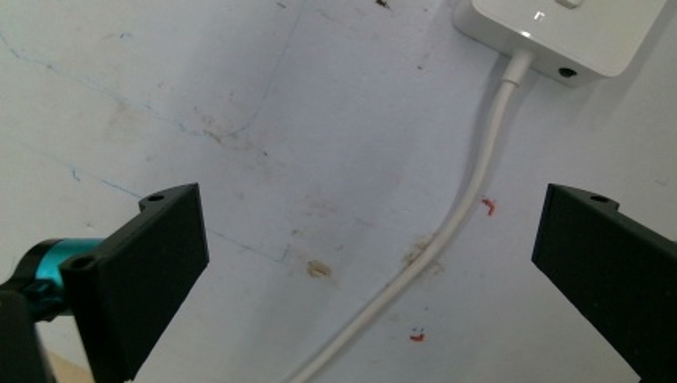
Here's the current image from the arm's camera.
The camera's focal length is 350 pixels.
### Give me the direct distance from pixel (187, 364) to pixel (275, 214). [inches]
~4.9 inches

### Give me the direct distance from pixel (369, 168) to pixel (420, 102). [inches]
~1.9 inches

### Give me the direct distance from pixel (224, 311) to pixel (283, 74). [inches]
~6.2 inches

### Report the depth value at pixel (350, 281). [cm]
~22.3 centimeters

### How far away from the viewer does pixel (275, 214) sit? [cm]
~21.8 centimeters

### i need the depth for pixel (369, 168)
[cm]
~21.1 centimeters

